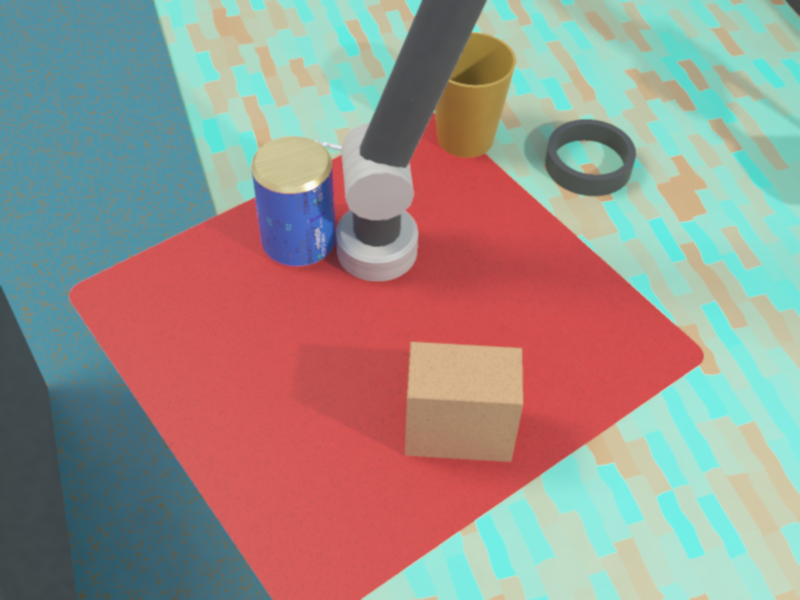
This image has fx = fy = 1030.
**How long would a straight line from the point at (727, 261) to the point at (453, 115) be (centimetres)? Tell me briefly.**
My estimate is 31.0 centimeters.

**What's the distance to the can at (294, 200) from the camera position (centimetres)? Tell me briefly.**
The depth is 92.1 centimeters.

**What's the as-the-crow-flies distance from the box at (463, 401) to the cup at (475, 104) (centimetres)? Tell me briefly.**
The distance is about 35.7 centimeters.

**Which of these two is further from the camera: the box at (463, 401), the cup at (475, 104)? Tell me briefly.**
The cup sits farther back.

